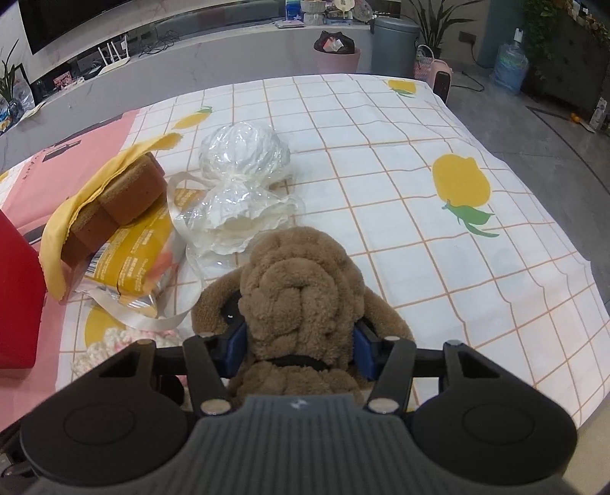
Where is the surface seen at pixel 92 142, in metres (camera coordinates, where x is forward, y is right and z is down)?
(0.340, -0.331, -0.183)

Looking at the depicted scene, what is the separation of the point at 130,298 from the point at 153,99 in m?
1.617

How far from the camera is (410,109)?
335 mm

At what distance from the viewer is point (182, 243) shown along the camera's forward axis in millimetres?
203

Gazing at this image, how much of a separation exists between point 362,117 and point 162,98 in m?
1.498

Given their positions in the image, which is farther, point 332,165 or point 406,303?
point 332,165

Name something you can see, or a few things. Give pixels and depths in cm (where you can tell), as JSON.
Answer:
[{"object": "desk", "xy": [419, 171], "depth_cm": 25.4}, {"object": "brown plush toy", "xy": [301, 289]}]

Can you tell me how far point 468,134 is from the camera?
0.321m

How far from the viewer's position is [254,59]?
1243 millimetres

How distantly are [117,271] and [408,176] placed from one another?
0.261 meters

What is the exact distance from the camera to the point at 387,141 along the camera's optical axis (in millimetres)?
283

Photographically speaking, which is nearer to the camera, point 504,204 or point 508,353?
point 508,353

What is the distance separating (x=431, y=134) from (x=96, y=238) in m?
0.364

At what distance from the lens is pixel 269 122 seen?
31.7cm

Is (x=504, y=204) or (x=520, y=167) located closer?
(x=504, y=204)

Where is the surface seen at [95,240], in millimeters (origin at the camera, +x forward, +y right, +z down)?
(188, -166, -13)

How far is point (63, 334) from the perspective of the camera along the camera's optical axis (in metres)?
0.167

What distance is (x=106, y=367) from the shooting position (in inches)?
2.48
